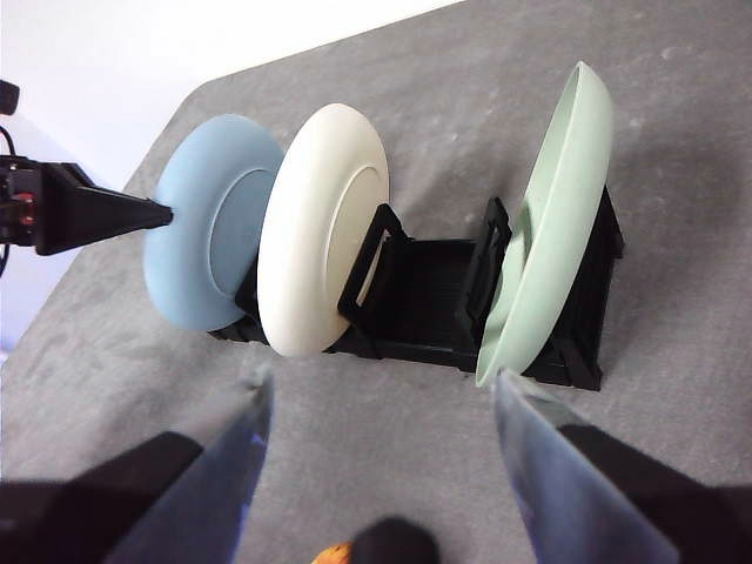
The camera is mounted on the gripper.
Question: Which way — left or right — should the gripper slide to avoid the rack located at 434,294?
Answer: left

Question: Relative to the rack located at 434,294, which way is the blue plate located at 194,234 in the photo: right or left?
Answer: left

